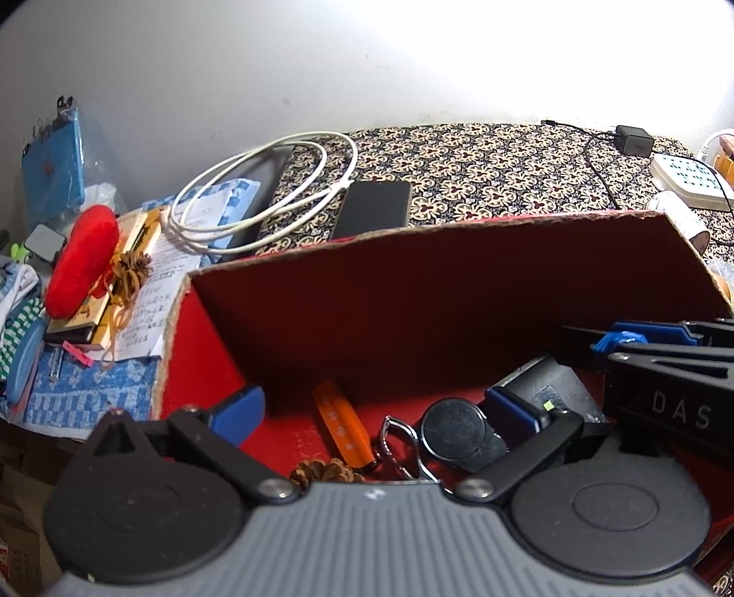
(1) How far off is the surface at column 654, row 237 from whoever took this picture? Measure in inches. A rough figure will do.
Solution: 6 inches
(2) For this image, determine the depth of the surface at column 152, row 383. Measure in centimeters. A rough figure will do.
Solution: 27 centimeters
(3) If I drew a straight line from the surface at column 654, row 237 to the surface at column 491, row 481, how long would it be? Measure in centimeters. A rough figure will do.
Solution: 19 centimeters
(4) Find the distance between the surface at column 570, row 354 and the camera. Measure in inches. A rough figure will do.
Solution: 5 inches
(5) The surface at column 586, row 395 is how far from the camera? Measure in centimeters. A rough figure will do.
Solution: 19 centimeters
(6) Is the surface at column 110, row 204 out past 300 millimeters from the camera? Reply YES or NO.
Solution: YES
